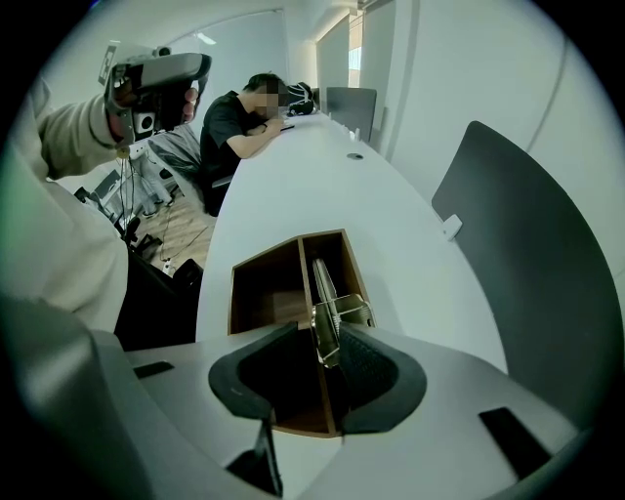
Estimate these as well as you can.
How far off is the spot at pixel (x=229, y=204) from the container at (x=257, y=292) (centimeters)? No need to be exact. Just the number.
30
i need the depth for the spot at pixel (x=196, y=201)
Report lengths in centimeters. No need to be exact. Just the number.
80
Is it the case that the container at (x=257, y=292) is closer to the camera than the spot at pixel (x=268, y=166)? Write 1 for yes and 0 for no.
1
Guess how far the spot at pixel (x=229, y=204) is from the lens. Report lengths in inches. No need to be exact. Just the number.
16
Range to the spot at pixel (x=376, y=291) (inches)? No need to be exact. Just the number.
10
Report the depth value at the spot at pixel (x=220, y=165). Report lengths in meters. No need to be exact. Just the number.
0.73
